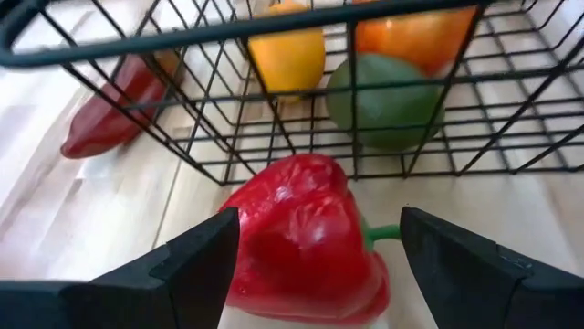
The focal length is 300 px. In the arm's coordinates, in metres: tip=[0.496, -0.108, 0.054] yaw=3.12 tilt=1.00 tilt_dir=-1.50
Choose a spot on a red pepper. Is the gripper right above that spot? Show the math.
Red pepper: at (306, 242)
Going straight down, the gripper lands at: (321, 218)
Offset right in the picture ≈ -0.006 m
Offset up in the picture ≈ -0.011 m
Picture right, in the arm's axes = (cos(yaw), sin(yaw)) = (cos(3.12), sin(3.12)) = (-1.000, 0.022)
Picture up, in the arm's axes = (-sin(yaw), cos(yaw)) = (-0.022, -1.000)
Move = offset right × picture right + offset up × picture up = -0.006 × (-1.000, 0.022) + (-0.011) × (-0.022, -1.000) = (0.006, 0.011) m
Goal = tip + move = (0.496, -0.108) + (0.006, 0.011) = (0.502, -0.097) m
Distance to move = √(0.006² + 0.011²) = 0.013 m
Lined up (within 0.02 m)? 0.013 < 0.02, so yes
